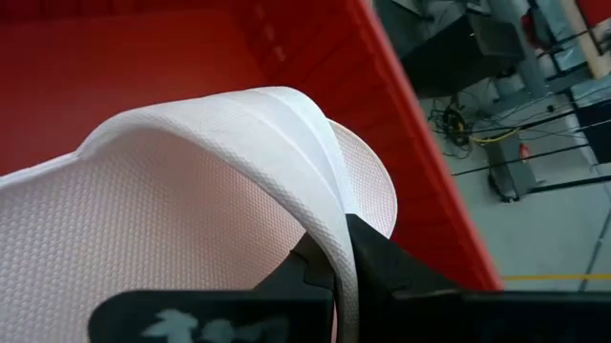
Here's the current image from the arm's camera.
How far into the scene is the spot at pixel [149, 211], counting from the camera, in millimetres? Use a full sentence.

The camera is separated from the spot at pixel [149, 211] by 116 millimetres.

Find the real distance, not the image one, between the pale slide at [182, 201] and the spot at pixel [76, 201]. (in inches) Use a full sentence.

As the crow flies, the pale slide at [182, 201] to the spot at pixel [76, 201] is 1.4 inches.

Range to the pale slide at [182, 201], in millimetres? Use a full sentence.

Looking through the camera, the pale slide at [182, 201] is about 122 millimetres away.

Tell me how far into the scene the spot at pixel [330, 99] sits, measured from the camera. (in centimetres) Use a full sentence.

The distance between the lens and the spot at pixel [330, 99] is 36.6 centimetres.

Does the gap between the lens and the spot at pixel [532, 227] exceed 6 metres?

Nope.

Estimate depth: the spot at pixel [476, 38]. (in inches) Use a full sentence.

Along the camera's viewing axis, the spot at pixel [476, 38] is 60.2 inches out.

